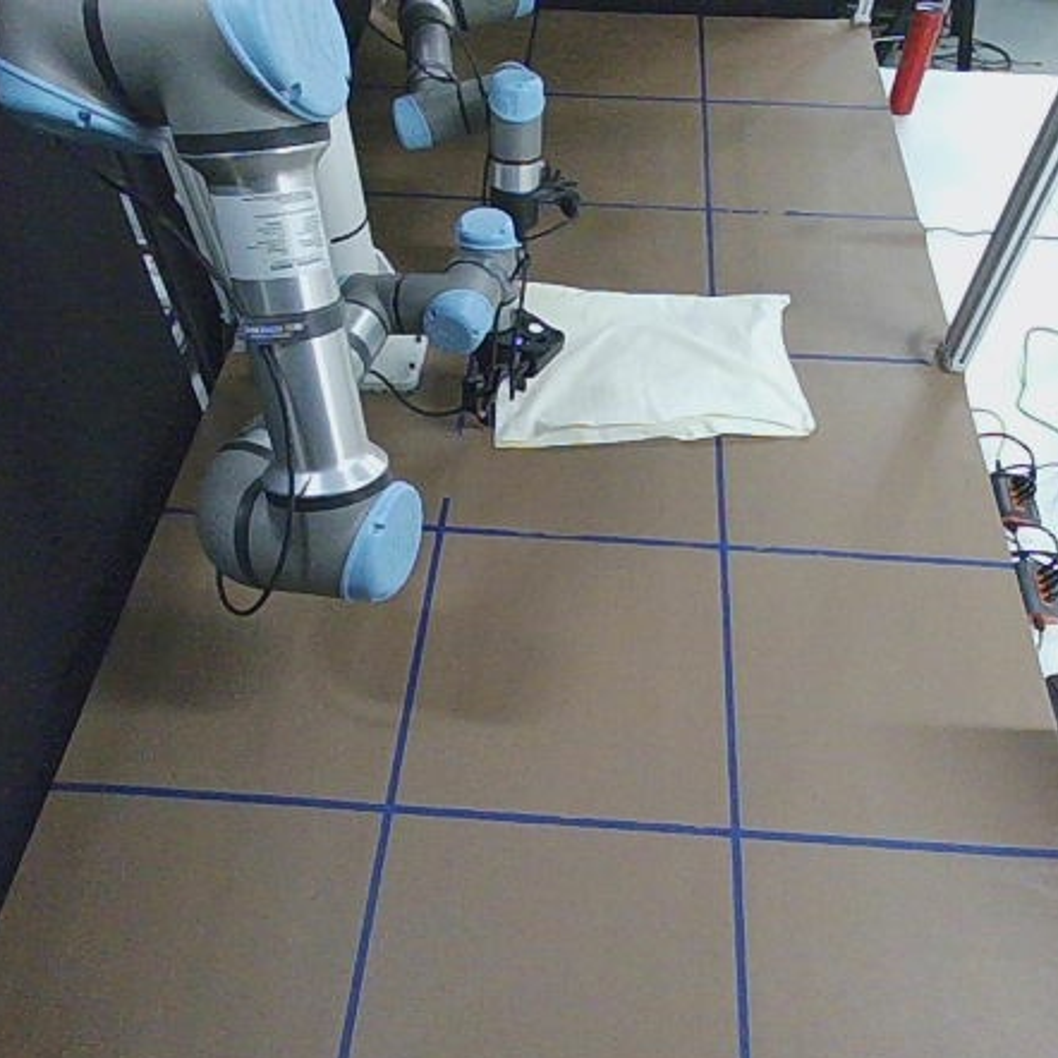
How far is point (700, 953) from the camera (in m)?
0.931
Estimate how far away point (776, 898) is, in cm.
96.1
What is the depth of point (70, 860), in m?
0.984
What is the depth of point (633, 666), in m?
1.128
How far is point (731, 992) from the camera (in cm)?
90.9
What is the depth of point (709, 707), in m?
1.093
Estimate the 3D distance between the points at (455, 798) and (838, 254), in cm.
120.5
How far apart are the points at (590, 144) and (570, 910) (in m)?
1.510
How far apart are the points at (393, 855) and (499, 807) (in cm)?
12.8
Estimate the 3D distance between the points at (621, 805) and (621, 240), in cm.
107.1
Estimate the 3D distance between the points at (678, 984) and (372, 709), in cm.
47.0
